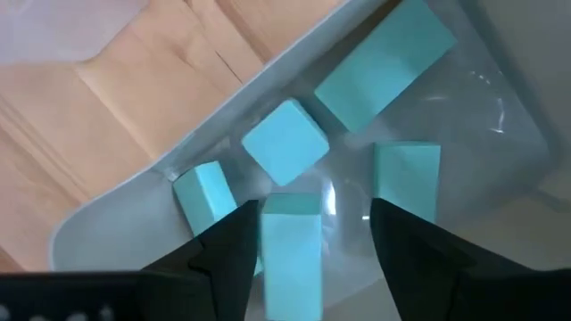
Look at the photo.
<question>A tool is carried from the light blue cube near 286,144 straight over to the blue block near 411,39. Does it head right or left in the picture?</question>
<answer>right</answer>
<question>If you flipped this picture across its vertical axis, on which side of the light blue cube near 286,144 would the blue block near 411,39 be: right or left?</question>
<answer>left</answer>
